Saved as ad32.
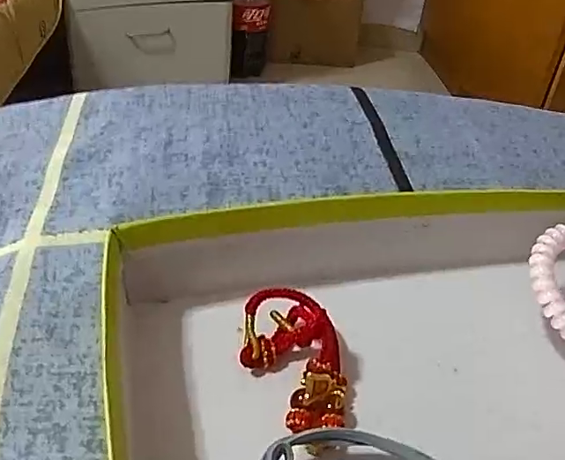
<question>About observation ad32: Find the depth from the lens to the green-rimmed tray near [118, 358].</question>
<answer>13.4 cm</answer>
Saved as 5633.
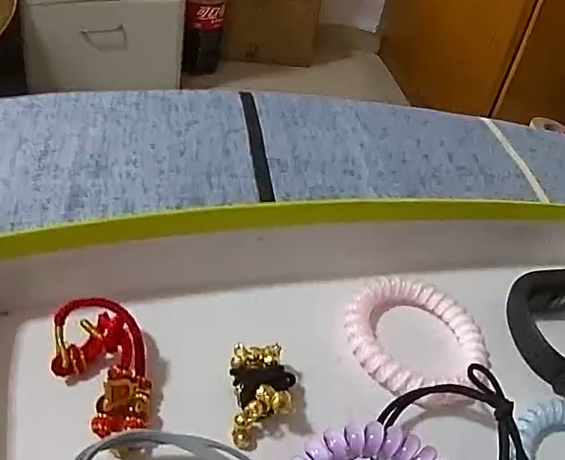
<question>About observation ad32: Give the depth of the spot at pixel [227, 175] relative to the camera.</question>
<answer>23.5 cm</answer>
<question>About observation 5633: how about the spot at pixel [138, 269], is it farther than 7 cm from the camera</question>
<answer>yes</answer>
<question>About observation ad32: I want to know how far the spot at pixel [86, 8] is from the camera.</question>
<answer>111.6 cm</answer>
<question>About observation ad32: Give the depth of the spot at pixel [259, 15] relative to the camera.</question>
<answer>134.8 cm</answer>
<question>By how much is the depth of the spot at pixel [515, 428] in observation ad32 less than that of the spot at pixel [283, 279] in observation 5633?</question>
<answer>5.0 cm</answer>
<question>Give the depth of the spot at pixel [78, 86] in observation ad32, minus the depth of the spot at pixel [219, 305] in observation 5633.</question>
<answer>106.0 cm</answer>
